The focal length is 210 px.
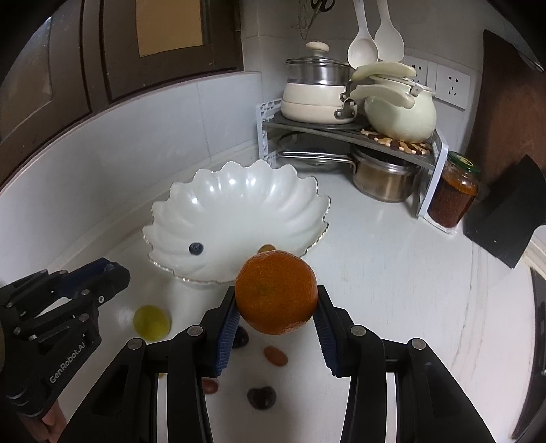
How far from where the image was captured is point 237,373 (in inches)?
7.57

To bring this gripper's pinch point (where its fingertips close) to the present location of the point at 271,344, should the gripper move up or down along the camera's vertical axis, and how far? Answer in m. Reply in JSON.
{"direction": "down", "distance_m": 0.091}

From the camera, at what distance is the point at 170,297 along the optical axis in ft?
0.87

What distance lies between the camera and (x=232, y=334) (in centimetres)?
8.7

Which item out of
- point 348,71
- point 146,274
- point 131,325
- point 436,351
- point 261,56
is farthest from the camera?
point 261,56

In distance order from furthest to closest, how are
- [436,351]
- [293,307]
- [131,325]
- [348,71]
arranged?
[348,71], [131,325], [436,351], [293,307]

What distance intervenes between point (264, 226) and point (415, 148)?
317 mm

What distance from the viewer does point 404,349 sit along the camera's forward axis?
0.06 meters

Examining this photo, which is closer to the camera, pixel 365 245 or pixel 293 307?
pixel 293 307

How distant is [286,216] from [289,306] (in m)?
0.28

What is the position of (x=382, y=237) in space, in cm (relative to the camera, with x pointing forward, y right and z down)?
(33.1, 18.4, 0.6)

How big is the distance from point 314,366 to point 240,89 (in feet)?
1.80

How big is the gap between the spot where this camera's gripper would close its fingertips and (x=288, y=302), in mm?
39

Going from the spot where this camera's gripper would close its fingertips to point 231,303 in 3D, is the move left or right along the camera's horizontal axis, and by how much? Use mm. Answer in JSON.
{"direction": "left", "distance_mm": 23}

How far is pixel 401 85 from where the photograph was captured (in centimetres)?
24.9

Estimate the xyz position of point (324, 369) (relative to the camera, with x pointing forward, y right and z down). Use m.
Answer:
(0.192, 0.052, 0.149)

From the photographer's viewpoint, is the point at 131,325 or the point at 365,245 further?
the point at 365,245

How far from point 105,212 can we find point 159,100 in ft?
0.79

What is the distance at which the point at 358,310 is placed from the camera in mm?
242

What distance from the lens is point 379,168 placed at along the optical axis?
0.34 meters

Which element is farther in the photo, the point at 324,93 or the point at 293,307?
the point at 324,93

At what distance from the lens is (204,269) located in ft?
0.93

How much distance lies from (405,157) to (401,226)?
5.10 inches

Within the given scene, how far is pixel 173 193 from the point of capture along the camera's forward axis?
34.2 cm

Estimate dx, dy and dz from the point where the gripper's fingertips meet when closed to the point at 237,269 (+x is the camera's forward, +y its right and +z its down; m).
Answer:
(0.159, -0.056, 0.013)

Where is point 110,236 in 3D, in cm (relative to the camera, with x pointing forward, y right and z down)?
(32.5, -33.1, 0.5)

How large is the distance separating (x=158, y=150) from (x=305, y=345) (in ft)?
1.37
